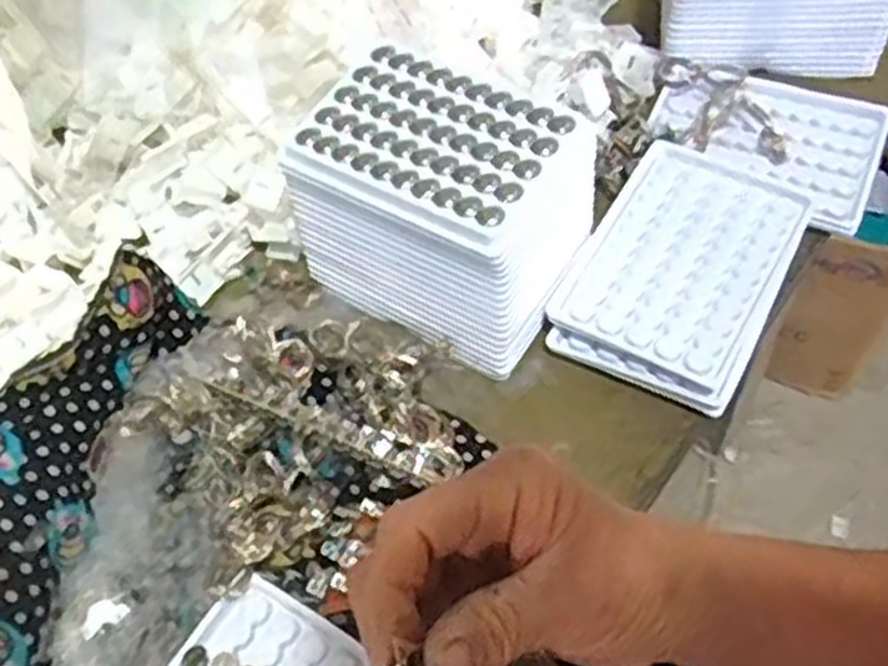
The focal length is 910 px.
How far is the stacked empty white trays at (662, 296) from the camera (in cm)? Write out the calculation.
Edges: (721, 165), (628, 382)
True size ≈ 12.5 cm
Apparent size = √((721 − 628)² + (382 − 165)²) = 236 px
Distance = focal length × true size / apparent size = 910 × 12.5 / 236 = 48.2 cm
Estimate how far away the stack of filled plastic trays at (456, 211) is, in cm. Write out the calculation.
Edges: (300, 125), (570, 262)
True size ≈ 15.6 cm
Apparent size = √((570 − 300)² + (262 − 125)²) = 303 px
Distance = focal length × true size / apparent size = 910 × 15.6 / 303 = 46.9 cm
